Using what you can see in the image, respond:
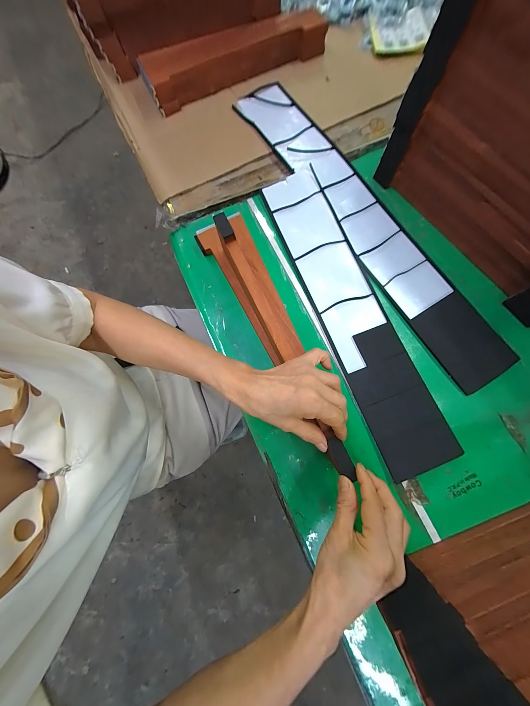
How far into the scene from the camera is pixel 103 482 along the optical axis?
20.1 cm

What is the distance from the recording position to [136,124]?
45.1 cm

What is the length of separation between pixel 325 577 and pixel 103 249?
1477 millimetres

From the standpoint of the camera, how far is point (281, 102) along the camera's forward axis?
0.450 meters

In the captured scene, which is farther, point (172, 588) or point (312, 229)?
point (172, 588)

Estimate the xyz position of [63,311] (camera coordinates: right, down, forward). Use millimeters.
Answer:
(-178, -37, 217)

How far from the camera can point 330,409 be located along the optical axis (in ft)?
0.752

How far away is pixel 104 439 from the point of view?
21.1cm

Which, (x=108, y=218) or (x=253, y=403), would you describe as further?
(x=108, y=218)

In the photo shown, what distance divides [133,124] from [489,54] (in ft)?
1.777

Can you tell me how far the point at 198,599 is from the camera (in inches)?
33.97

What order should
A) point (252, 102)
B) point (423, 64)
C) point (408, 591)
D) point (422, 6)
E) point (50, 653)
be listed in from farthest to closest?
point (422, 6), point (252, 102), point (423, 64), point (408, 591), point (50, 653)

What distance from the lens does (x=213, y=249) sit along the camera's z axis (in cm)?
38.0

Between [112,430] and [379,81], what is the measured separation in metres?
0.761

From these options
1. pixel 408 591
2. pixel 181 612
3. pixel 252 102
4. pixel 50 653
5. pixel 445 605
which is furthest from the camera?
pixel 181 612

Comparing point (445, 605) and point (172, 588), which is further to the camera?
point (172, 588)

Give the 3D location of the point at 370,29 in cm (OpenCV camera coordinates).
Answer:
(21.6, -66.0, 47.0)

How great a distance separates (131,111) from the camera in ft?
1.494

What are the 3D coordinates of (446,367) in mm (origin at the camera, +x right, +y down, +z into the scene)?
(260, 20, 337)

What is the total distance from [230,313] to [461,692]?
0.394 metres

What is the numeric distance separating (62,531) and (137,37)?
791 millimetres

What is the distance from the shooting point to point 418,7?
0.483 m

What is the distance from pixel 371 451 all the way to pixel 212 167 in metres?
0.542
